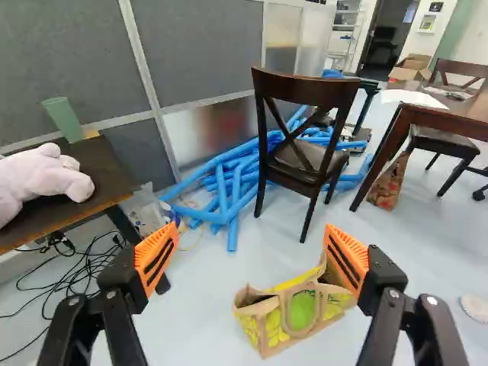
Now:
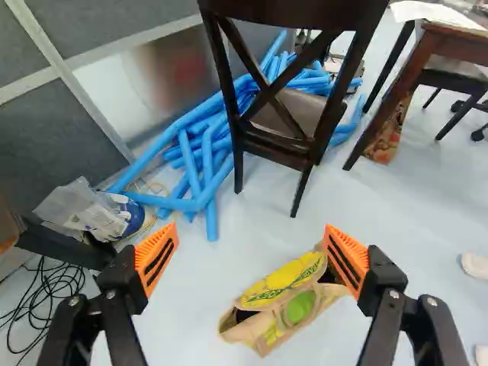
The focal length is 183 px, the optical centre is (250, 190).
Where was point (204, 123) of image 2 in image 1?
[237, 161]
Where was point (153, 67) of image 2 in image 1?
[210, 119]
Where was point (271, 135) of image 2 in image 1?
[289, 167]
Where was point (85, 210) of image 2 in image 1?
[143, 207]
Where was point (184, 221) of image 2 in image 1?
[209, 233]
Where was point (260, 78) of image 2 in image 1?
[285, 129]
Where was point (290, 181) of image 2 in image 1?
[301, 214]
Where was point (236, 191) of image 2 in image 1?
[255, 216]
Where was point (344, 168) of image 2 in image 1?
[350, 209]
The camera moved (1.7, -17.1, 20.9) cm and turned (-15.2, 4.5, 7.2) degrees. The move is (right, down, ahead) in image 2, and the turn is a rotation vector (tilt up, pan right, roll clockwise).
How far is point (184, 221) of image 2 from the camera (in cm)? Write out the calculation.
Same point in image 1: (209, 233)
Lens distortion: small
Without the rotation = (209, 233) rotated by (15.2, -4.5, -7.2) degrees = (198, 190)
Parallax in y = 190 - 221 = -31 px
Pixels from centre = 190 - 190 = 0 px
Depth = (focal length * move down - pixels from centre * move ahead) / parallax = (183 * (-17.1) - 0 * 20.9) / (-31) = (-3129.3 - 0) / (-31) = -3129.3 / (-31) = 100.9 cm
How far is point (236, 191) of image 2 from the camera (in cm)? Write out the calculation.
Same point in image 1: (255, 216)
Lens distortion: small
Without the rotation = (255, 216) rotated by (15.2, -4.5, -7.2) degrees = (241, 167)
Parallax in y = 167 - 191 = -24 px
Pixels from centre = 167 - 190 = -23 px
Depth = (focal length * move down - pixels from centre * move ahead) / parallax = (183 * (-17.1) - (-23) * 20.9) / (-24) = (-3129.3 - (-480.7)) / (-24) = -2648.6 / (-24) = 110.4 cm
